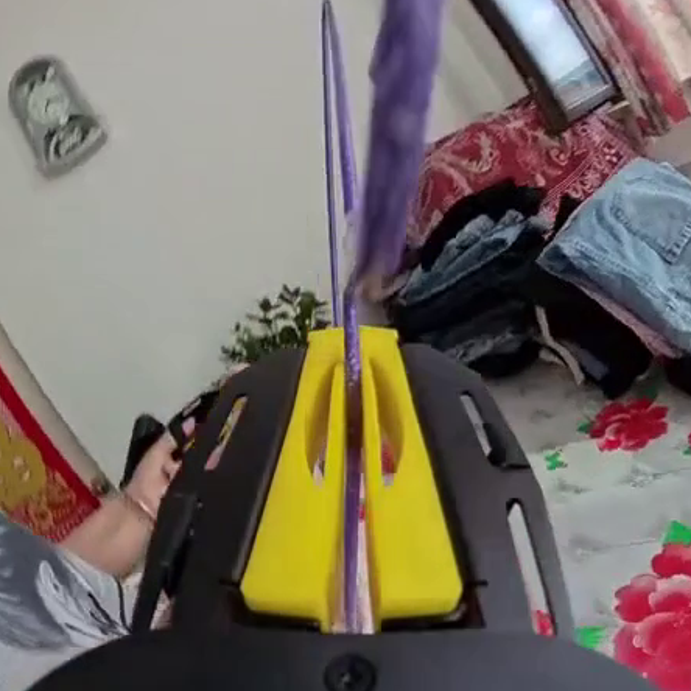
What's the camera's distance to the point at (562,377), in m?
1.038 m.
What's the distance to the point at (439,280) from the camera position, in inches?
45.3 in.
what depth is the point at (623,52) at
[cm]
143.2 cm.
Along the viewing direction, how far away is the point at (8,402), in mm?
1555 mm.
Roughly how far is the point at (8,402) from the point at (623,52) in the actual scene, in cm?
308.6 cm.
